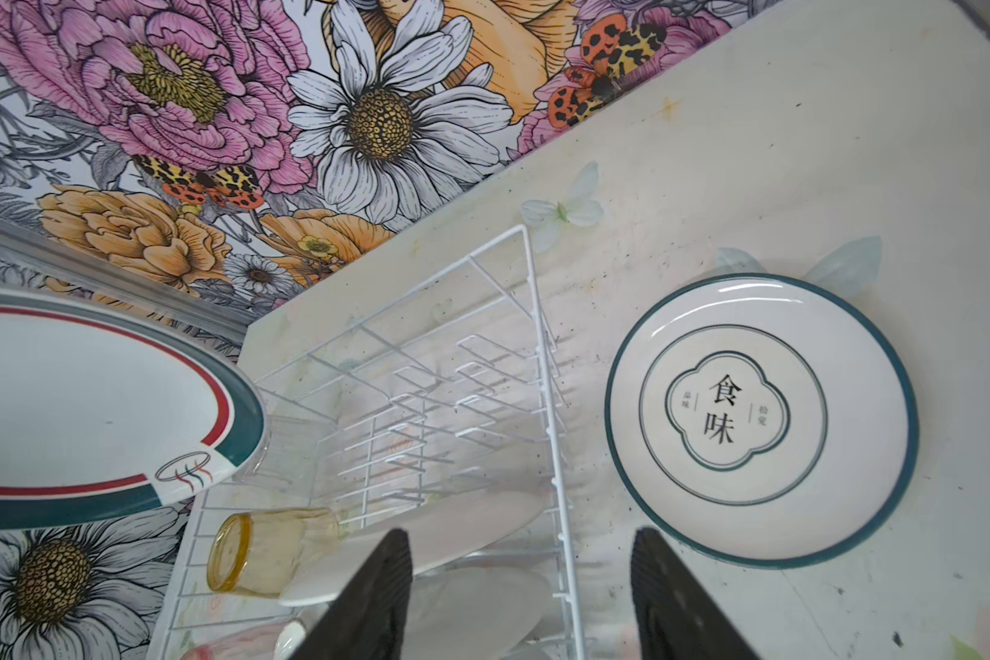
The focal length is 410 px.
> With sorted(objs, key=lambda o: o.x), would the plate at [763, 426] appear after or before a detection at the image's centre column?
after
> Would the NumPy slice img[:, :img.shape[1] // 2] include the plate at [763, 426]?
no
